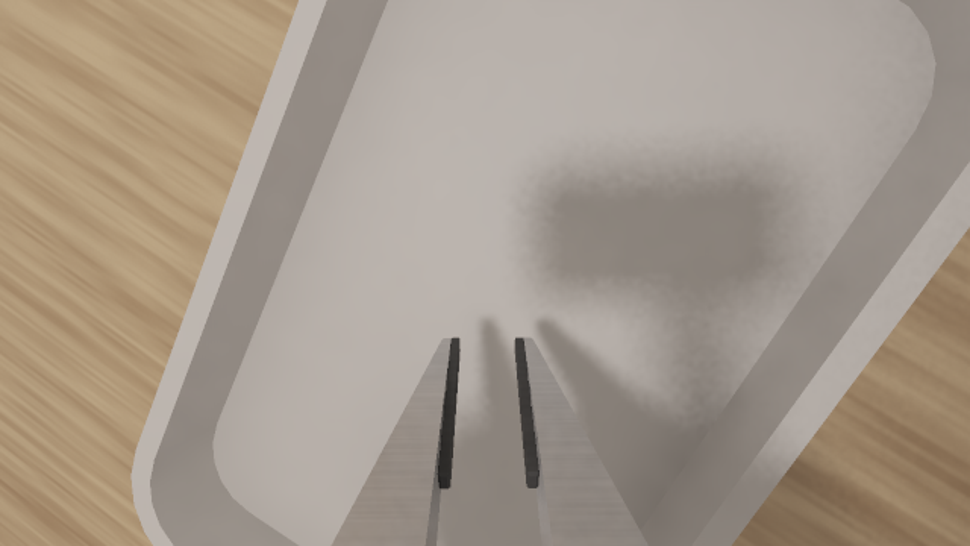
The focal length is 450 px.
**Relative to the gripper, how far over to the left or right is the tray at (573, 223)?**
1.0 inches right.

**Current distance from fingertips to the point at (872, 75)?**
4.7 inches.

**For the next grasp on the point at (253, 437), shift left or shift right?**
Left.

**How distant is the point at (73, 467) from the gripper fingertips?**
8.1 inches.

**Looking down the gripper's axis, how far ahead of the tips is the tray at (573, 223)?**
1.5 inches.

